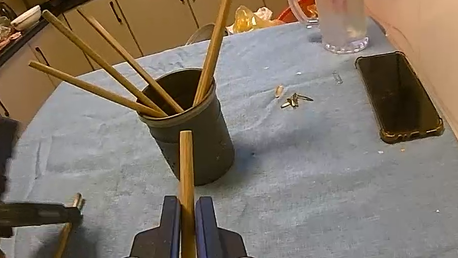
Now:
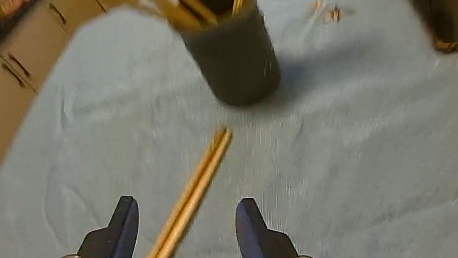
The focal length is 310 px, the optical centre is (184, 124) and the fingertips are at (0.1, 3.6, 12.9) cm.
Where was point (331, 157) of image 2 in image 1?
[266, 238]
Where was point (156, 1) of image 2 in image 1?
[129, 88]
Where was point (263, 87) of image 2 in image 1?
[215, 170]
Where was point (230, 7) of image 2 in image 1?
[192, 97]
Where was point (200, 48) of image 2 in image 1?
[161, 131]
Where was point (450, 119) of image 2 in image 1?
[383, 206]
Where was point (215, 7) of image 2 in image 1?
[178, 96]
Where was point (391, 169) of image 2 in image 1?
[319, 250]
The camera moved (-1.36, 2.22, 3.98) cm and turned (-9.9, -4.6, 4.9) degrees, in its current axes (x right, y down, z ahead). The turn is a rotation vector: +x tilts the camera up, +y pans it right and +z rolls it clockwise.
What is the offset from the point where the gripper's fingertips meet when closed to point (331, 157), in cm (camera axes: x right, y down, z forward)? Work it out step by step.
Match in image 1: (266, 238)
Lens distortion: too large to triangulate
Depth by eye: about 21.9 cm
Right of the camera: about 11.3 cm
Down from the camera: about 2.6 cm
From the fingertips = (right, down, depth) - fingertips = (11.3, 2.6, 21.9) - (0.1, 3.6, 12.9) = (11.2, -1.0, 9.0) cm
Would the fingertips close on that exact spot? no
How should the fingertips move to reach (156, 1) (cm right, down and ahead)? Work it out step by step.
Match in image 1: (129, 88)
Lens distortion: too large to triangulate
Depth by eye: about 24.4 cm
Right of the camera: about -2.3 cm
Down from the camera: about -10.2 cm
From the fingertips = (right, down, depth) - fingertips = (-2.3, -10.2, 24.4) - (0.1, 3.6, 12.9) = (-2.4, -13.8, 11.5) cm
Would the fingertips close on that exact spot? no
